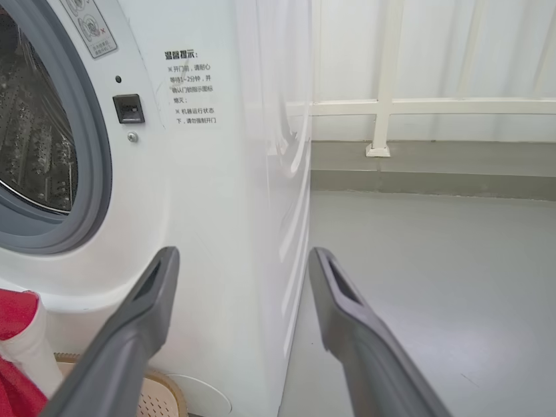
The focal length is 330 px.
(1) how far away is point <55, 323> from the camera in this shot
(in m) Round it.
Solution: 0.38 metres
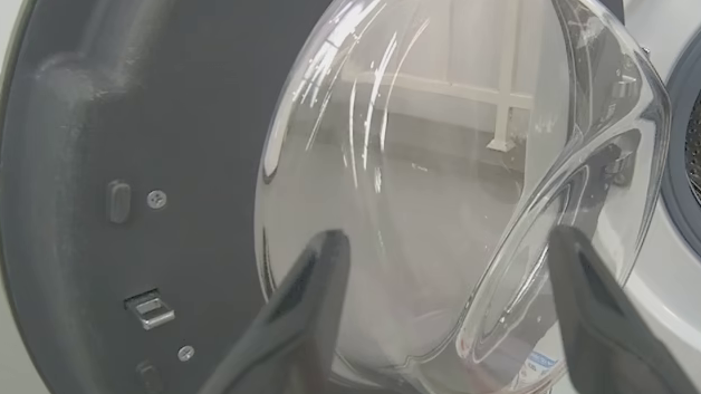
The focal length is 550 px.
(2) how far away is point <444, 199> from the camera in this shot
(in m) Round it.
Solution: 0.25 metres
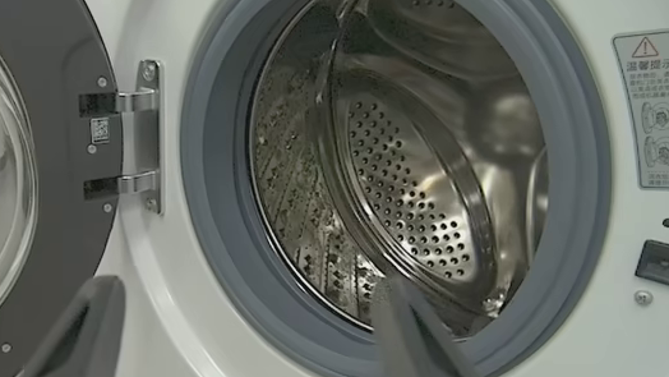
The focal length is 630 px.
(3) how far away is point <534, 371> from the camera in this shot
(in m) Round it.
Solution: 0.41 metres
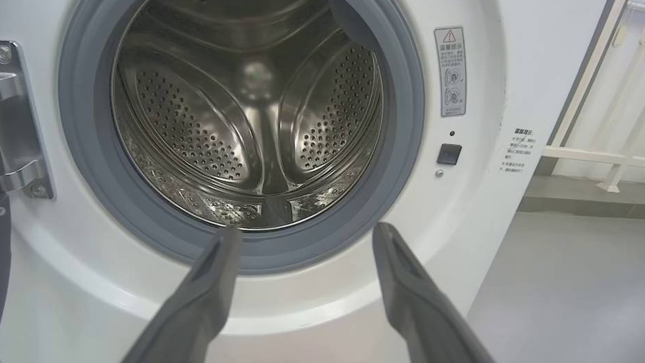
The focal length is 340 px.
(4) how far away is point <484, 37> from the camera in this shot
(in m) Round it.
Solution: 0.29 metres
